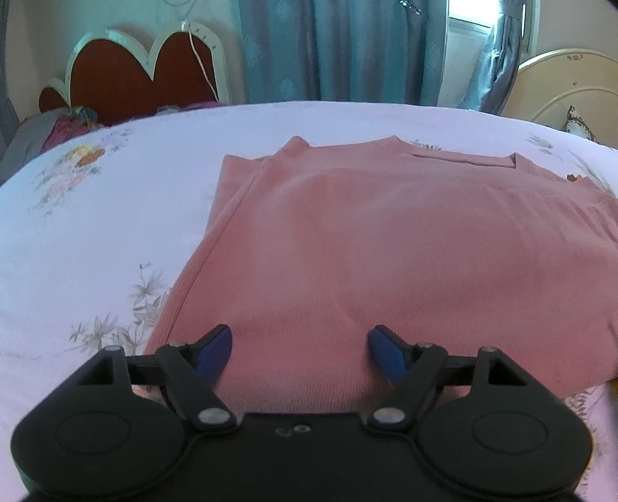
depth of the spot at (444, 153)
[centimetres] 30.9 centimetres
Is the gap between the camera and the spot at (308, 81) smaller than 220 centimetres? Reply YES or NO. YES
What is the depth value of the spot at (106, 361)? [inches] 3.0 inches
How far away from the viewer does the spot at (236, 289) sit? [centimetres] 16.6 centimetres
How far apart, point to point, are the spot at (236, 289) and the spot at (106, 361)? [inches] 3.7 inches
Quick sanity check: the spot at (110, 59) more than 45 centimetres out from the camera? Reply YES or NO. YES
